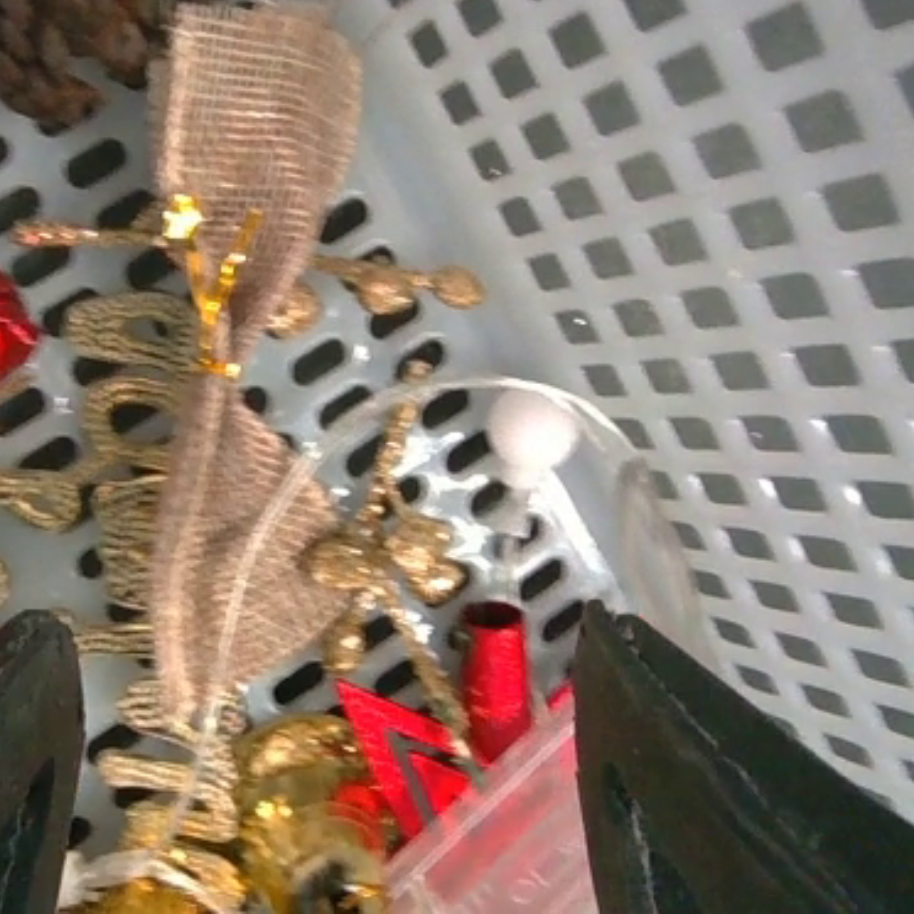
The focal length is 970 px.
If you listed the objects in the order a Hebrew reader scans a line, which comes last, the gold glitter lettering @ [6, 497] or the burlap bow @ [242, 229]? Format: JSON
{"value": "the gold glitter lettering"}
Suppose the gold glitter lettering @ [6, 497] is centered in the frame; which way should the camera turn to center the burlap bow @ [242, 229] instead, left or right? Format: JSON
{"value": "right"}
